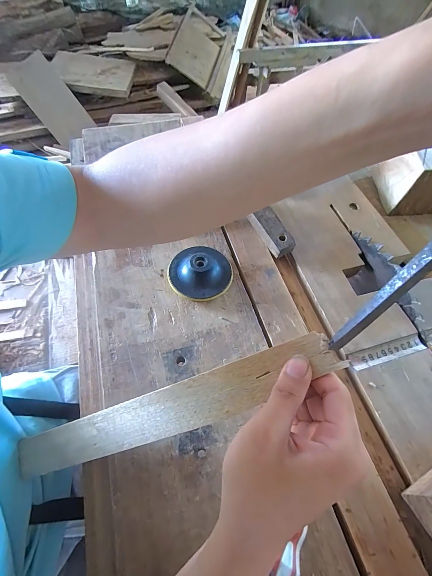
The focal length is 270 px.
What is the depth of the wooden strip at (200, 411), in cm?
24.3
